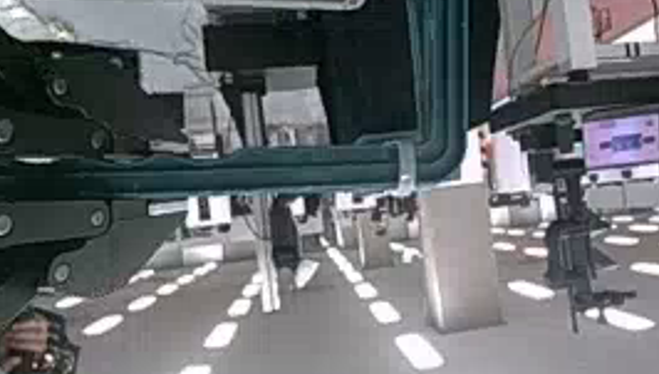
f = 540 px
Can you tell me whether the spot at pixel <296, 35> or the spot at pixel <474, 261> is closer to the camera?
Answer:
spot at pixel <296, 35>
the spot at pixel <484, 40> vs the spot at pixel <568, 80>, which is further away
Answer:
spot at pixel <484, 40>
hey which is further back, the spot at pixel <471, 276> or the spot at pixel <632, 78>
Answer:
spot at pixel <471, 276>
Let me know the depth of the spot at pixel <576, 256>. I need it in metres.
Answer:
2.16
